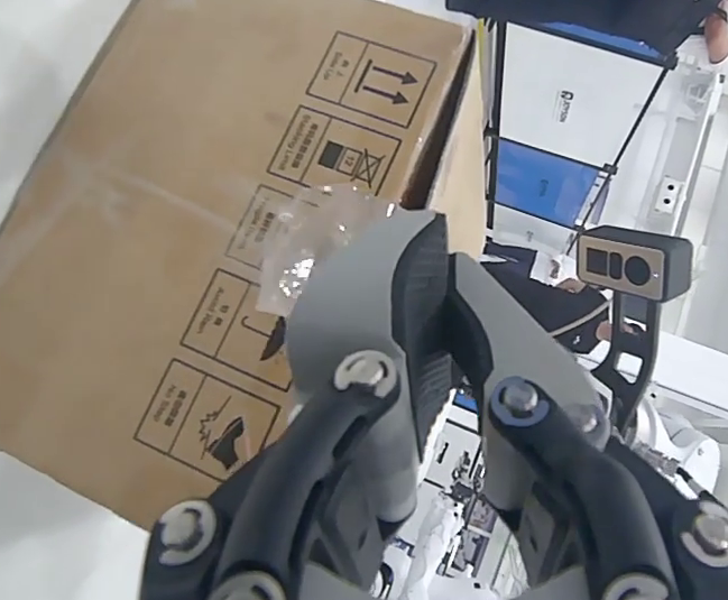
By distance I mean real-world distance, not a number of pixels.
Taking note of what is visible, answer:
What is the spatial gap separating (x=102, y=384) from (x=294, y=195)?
0.105m

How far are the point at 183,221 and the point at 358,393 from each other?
0.166 meters

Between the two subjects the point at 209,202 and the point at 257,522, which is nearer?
the point at 257,522

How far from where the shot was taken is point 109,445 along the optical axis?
0.717ft

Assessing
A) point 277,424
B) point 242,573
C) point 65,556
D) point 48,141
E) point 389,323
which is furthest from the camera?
point 65,556

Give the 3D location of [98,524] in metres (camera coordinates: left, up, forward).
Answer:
(0.189, -0.160, 0.415)

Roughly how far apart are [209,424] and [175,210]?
8.8 cm

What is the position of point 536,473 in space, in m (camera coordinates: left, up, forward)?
(-0.026, -0.026, 0.080)

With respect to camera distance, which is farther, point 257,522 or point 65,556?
point 65,556

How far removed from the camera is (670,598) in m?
0.059

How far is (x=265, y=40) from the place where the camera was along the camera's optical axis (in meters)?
0.238

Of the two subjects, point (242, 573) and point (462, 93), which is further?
point (462, 93)

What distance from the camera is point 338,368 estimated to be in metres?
0.090

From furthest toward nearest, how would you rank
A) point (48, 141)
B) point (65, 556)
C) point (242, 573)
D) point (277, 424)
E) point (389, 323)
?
point (65, 556) → point (48, 141) → point (277, 424) → point (389, 323) → point (242, 573)

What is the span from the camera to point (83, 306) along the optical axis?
9.12 inches

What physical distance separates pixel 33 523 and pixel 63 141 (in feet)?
0.768

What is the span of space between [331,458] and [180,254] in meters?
0.164

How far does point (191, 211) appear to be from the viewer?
0.752 ft

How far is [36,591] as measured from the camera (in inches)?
14.86

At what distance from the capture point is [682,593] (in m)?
0.064

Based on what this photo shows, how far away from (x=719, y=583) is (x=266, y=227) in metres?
0.190

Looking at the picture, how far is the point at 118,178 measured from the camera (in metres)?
0.240

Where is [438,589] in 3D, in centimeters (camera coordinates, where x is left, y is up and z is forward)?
(-28.3, -110.8, 208.9)
